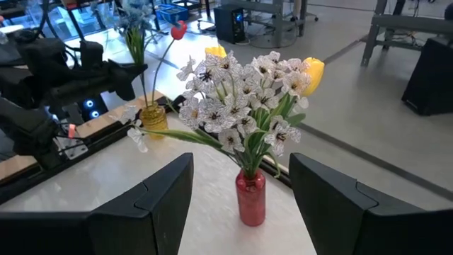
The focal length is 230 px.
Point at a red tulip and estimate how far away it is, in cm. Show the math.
Position in the image: (178, 31)
Opposite edges: (172, 37), (185, 24)
Size in pixels = √((185 − 172)² + (37 − 24)²) = 18 px
Physical size ≈ 4.6 cm
Depth = focal length × physical size / size in pixels = 230 × 4.6 / 18 = 58.8 cm
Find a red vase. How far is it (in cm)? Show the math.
Position in the image: (250, 187)
Opposite edges: (238, 197), (265, 197)
Size in pixels = 265 − 238 = 27 px
Physical size ≈ 4.8 cm
Depth = focal length × physical size / size in pixels = 230 × 4.8 / 27 = 40.9 cm
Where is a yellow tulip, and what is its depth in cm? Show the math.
Position in the image: (315, 70)
Opposite edges: (312, 93), (314, 58)
Size in pixels = √((314 − 312)² + (93 − 58)²) = 35 px
Physical size ≈ 4.0 cm
Depth = focal length × physical size / size in pixels = 230 × 4.0 / 35 = 26.3 cm
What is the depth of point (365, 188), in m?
0.07
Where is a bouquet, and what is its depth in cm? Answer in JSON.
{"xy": [241, 112], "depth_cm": 24.0}
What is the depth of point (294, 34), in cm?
366.0
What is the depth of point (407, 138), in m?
1.73
